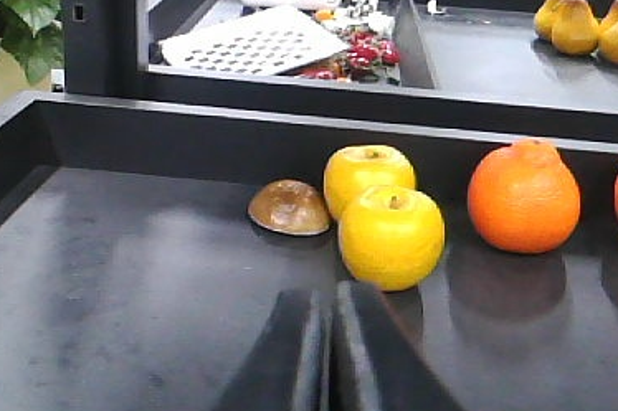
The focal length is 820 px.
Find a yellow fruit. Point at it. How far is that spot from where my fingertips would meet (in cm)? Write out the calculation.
Where the fingertips would meet: at (329, 343), depth ≈ 12.0 cm
Yellow fruit: at (392, 230), depth ≈ 65.7 cm
Forward = object depth - fingertip depth = 65.7 - 12.0 = 53.7 cm
Right of the fingertips ≈ 5.1 cm
Down from the fingertips ≈ 4.3 cm
Distance = √(forward² + right² + down²) = √(53.7² + 5.1² + 4.3²) = 54.1 cm
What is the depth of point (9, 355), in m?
0.579
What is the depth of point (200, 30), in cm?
124.1
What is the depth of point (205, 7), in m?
1.487
